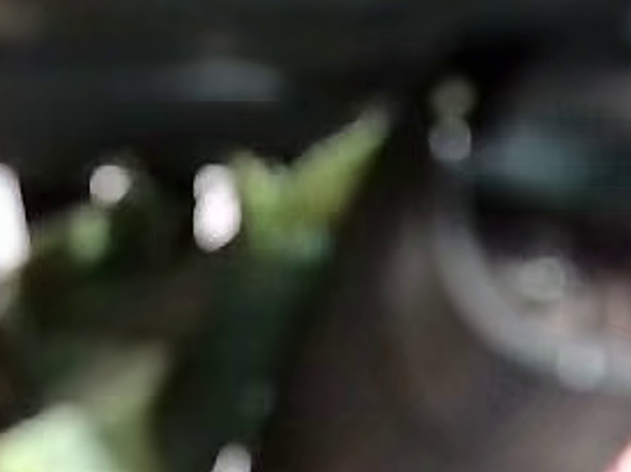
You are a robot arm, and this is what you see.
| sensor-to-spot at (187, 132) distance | 7.1 centimetres. |
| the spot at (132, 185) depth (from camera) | 10.0 centimetres. |
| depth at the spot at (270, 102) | 6.6 centimetres. |
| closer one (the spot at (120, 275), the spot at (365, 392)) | The spot at (365, 392). |
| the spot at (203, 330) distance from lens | 8.9 centimetres. |
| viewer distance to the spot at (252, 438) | 8.5 centimetres. |
